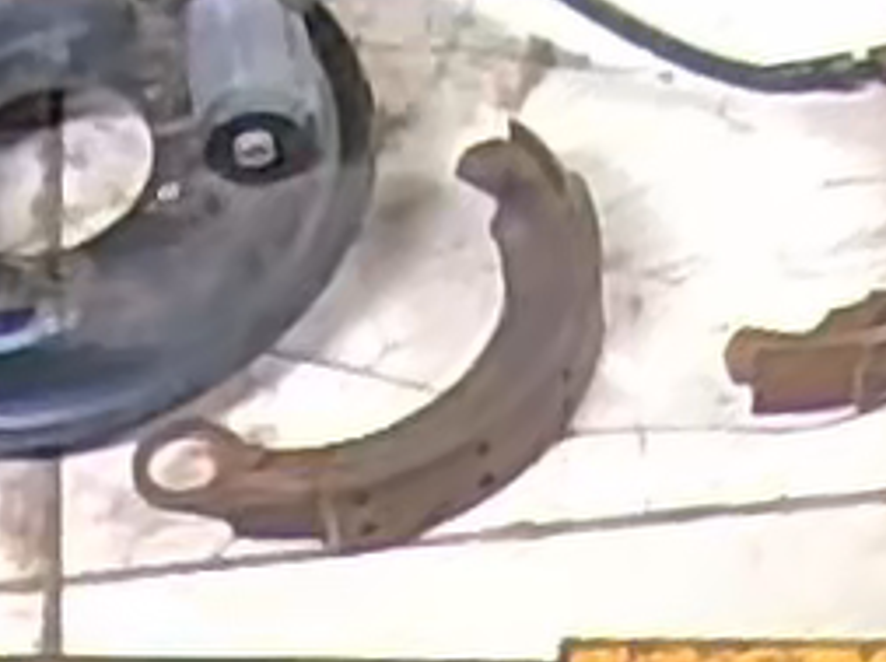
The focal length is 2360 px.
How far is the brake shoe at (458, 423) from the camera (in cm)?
94.1
